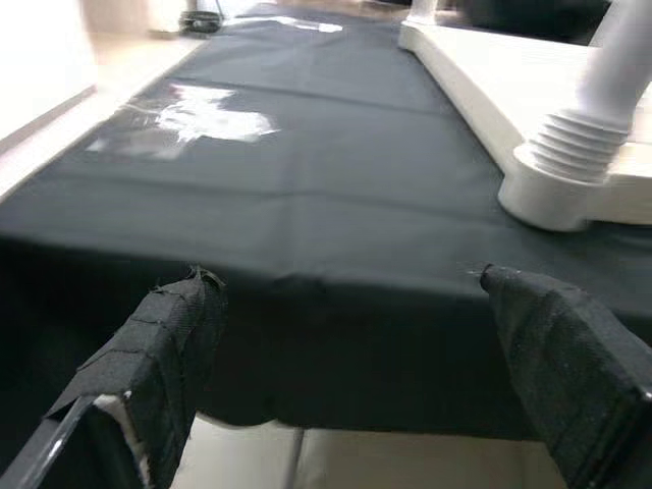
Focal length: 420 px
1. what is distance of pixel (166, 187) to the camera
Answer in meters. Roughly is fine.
0.25 m
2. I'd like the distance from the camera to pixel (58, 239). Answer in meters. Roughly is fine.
0.21 m
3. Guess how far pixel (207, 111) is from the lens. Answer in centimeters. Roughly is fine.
36 cm
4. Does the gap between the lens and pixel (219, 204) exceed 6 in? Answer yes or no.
yes
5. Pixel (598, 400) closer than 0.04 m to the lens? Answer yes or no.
no
